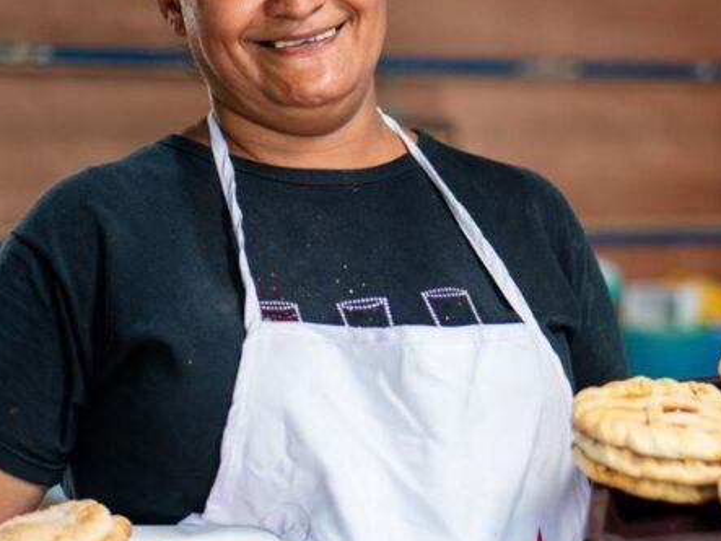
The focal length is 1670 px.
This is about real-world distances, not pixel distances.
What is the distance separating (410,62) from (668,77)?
2.85ft

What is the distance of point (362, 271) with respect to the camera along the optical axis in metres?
1.49

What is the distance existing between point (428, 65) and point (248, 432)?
293cm

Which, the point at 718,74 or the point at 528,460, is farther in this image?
the point at 718,74

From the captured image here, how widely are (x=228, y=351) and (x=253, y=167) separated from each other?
191 mm

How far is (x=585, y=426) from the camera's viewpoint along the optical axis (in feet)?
4.10

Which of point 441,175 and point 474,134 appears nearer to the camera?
point 441,175

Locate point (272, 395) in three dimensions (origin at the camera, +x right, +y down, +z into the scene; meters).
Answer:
(-0.07, 0.11, 1.41)

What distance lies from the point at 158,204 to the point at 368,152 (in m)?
0.21

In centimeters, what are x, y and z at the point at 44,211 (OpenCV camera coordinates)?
(-27, -5, 145)

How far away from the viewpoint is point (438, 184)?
1569mm

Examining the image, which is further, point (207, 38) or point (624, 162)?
point (624, 162)

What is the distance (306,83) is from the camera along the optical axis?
1.46m

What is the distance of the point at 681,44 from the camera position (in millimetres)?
4924

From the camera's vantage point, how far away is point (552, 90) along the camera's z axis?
4.77 metres

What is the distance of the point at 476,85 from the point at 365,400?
3305mm

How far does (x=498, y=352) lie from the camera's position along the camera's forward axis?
149 cm

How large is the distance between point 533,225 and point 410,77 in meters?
2.93

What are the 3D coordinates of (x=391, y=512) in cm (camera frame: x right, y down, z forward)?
(3, 20, 141)

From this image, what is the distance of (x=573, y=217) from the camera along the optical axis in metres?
1.66

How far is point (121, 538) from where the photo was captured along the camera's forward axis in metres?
1.21
